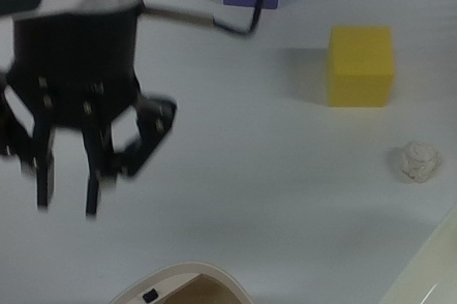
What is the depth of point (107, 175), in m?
0.62
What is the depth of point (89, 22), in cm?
52.6
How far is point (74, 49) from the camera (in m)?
0.53
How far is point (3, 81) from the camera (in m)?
0.59
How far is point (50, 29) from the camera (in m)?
0.53
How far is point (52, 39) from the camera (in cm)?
53.1
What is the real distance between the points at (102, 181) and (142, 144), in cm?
5.0
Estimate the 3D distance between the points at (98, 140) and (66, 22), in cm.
9.8
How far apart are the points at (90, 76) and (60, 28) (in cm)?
3.6
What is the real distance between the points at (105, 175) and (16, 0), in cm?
16.7
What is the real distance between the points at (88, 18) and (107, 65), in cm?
3.3
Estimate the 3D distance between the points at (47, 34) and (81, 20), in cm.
2.2
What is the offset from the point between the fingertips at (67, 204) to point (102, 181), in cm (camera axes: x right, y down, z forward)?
2.9, -1.6, -2.6
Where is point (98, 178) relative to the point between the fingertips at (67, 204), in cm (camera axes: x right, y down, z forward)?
2.8, -1.7, -3.5
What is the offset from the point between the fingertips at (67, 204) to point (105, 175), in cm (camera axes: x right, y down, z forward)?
3.3, -2.0, -3.7
